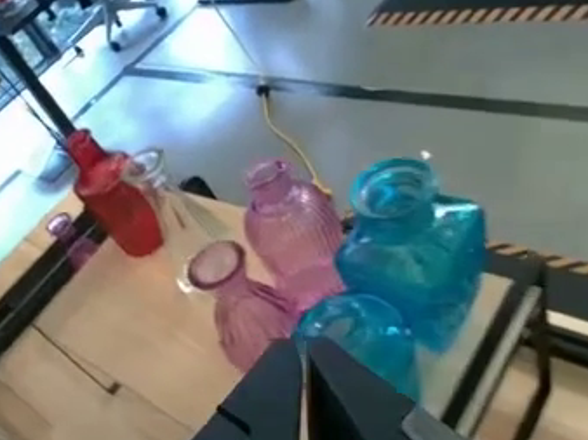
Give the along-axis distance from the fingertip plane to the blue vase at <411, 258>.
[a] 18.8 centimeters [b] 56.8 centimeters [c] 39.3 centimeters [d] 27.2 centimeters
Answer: [a]
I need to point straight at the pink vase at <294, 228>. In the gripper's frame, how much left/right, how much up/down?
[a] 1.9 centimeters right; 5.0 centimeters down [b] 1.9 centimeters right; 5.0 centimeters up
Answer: [a]
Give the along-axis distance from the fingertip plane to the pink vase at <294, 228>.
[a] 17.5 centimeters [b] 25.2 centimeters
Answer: [b]
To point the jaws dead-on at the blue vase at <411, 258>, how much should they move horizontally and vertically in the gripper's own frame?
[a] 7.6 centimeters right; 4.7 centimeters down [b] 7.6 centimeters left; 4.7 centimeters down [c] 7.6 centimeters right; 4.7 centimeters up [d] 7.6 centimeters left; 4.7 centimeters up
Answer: [a]
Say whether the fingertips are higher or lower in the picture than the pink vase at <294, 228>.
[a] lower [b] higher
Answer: [a]
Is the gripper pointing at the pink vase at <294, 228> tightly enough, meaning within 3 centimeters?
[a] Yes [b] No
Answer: [b]
